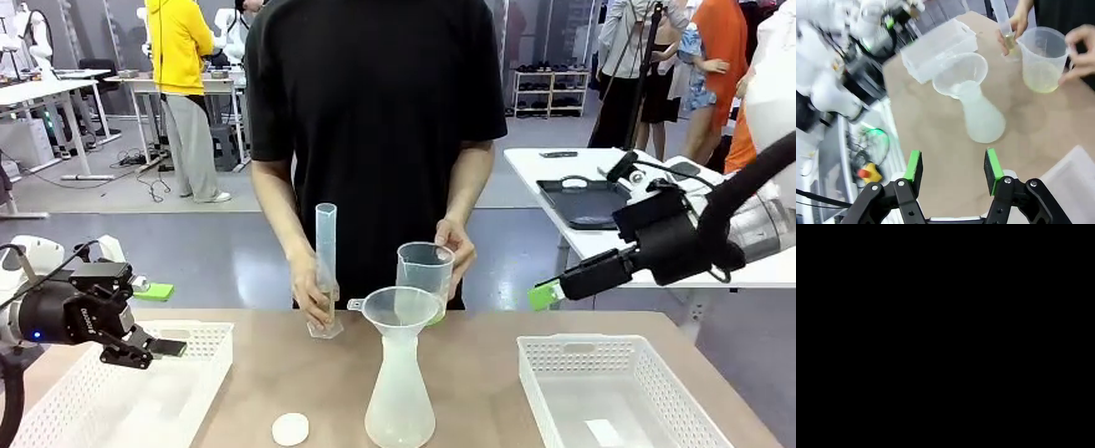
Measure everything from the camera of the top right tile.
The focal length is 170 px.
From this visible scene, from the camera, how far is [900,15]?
1.602ft

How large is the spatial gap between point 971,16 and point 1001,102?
0.565 metres

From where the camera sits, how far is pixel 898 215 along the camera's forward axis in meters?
0.562

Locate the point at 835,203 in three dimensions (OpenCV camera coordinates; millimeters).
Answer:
(-405, 326, 467)

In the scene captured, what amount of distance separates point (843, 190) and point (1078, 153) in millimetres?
934

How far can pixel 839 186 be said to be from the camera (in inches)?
27.30

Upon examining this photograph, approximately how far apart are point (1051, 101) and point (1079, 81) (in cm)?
12.8

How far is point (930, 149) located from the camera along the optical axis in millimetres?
490

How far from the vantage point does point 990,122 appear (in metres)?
0.372

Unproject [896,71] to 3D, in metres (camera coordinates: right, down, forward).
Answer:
(-0.244, -0.210, 0.784)

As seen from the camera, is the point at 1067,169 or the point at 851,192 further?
the point at 851,192

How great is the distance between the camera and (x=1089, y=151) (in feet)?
0.968

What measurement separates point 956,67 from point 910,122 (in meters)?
0.323

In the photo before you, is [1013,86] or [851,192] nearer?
[1013,86]

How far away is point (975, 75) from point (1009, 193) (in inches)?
9.47

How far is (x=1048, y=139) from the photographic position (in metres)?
0.360

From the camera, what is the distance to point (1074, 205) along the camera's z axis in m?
0.253

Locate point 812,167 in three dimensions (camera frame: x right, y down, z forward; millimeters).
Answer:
(-942, 368, 883)

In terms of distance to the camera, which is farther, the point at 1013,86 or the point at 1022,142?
the point at 1013,86

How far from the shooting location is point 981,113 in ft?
1.133

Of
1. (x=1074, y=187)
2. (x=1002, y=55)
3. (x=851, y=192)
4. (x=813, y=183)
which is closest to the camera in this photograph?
(x=1074, y=187)

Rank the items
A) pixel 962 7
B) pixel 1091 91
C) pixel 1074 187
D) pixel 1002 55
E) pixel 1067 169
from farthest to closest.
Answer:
pixel 962 7, pixel 1002 55, pixel 1091 91, pixel 1067 169, pixel 1074 187

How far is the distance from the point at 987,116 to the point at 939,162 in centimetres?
19.2
